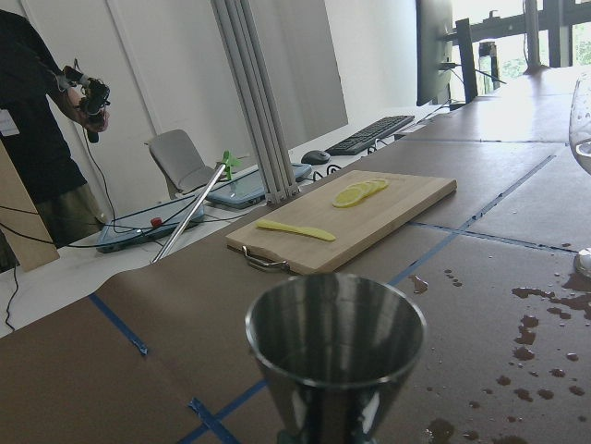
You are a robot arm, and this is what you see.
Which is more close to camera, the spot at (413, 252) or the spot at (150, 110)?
The spot at (413, 252).
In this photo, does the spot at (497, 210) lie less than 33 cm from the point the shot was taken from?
No.
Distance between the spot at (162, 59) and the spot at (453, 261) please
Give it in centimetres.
250.2 cm.
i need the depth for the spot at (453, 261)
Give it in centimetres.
52.5 cm.
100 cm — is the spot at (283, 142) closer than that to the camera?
Yes.
